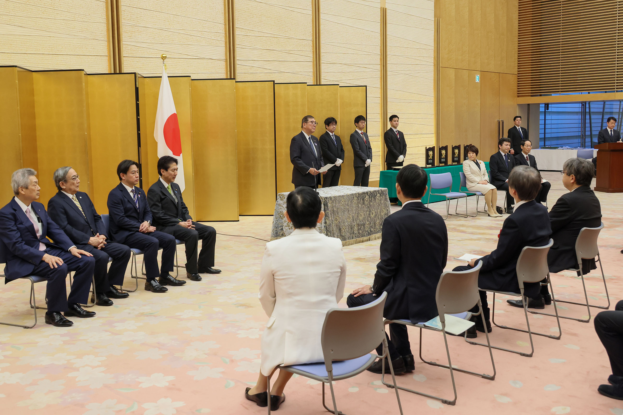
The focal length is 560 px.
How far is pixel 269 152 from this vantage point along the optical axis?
9102mm

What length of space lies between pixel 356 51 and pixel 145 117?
5271mm

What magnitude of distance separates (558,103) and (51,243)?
51.5 ft

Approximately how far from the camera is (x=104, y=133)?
7434 millimetres

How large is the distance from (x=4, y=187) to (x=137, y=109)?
1.91 metres

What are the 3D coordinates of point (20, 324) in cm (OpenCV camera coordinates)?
(-218, 88, 418)

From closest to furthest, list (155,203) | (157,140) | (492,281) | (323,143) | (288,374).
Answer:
(288,374) → (492,281) → (155,203) → (157,140) → (323,143)

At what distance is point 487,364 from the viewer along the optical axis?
3344 mm

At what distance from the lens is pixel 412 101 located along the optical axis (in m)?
13.1

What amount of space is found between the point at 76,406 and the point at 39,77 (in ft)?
17.3

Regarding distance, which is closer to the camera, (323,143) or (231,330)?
(231,330)

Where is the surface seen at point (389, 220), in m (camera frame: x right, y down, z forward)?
(0.42, 0.07, 2.99)

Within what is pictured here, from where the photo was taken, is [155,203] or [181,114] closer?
[155,203]

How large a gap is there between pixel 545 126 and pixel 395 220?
15752 mm

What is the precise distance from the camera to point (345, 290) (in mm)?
4980

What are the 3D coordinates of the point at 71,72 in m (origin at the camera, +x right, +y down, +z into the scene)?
(-2.98, -1.67, 6.91)

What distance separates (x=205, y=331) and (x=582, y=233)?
284cm

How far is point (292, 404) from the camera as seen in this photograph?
9.39 ft

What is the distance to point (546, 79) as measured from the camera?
16.2m

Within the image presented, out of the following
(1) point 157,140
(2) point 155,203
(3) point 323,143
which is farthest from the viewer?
(3) point 323,143

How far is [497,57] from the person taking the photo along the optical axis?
51.7ft

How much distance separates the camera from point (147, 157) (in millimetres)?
7949

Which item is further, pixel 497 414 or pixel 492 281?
pixel 492 281
